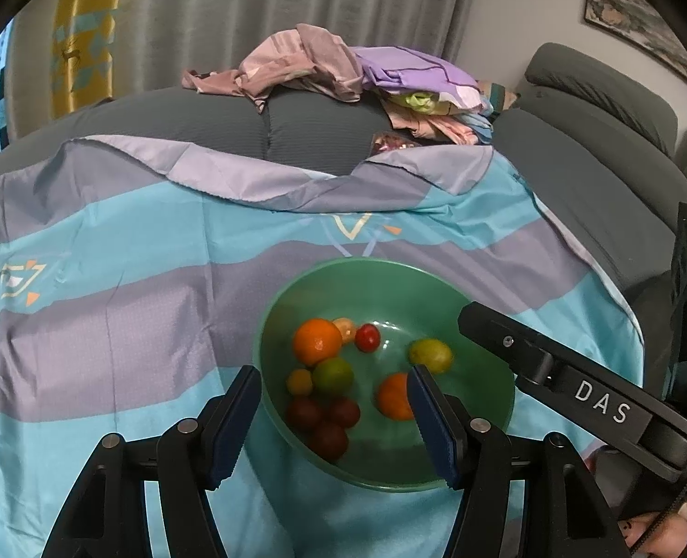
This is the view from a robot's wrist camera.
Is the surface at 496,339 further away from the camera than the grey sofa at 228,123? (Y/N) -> N.
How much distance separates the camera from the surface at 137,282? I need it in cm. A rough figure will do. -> About 27 centimeters.
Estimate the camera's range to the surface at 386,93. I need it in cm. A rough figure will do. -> About 55 centimeters.
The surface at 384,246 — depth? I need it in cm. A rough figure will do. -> About 43 centimeters.
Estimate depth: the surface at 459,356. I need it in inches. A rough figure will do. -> About 10 inches.
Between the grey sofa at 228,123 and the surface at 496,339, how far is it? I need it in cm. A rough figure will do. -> About 56 centimeters.
